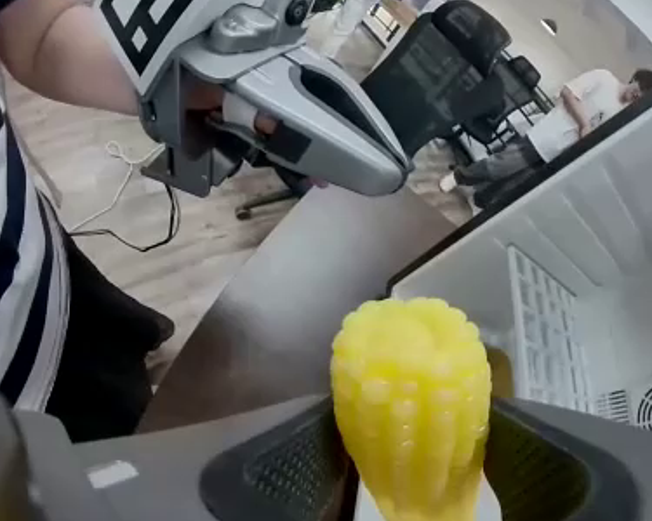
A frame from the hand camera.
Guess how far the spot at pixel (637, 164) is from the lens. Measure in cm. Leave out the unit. 10.2
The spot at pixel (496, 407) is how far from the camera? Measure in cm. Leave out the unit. 7.8
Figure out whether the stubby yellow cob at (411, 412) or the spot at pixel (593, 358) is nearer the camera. stubby yellow cob at (411, 412)
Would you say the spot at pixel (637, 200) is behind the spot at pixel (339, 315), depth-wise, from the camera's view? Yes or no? No
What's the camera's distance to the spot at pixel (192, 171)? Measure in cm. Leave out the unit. 16.9
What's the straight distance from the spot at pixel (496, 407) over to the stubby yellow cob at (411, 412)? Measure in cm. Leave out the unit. 4.1
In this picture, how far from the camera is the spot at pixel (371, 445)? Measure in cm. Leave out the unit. 7.5
